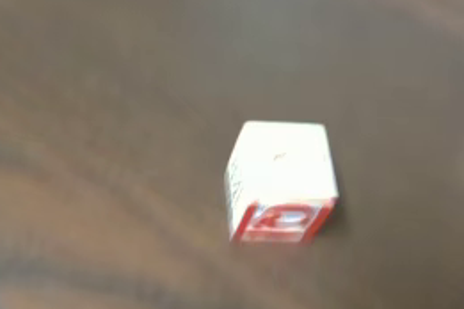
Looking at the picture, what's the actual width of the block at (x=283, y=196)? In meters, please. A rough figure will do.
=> The block at (x=283, y=196) has a width of 0.04 m.
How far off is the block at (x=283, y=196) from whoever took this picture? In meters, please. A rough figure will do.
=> The block at (x=283, y=196) has a depth from the camera of 0.19 m.
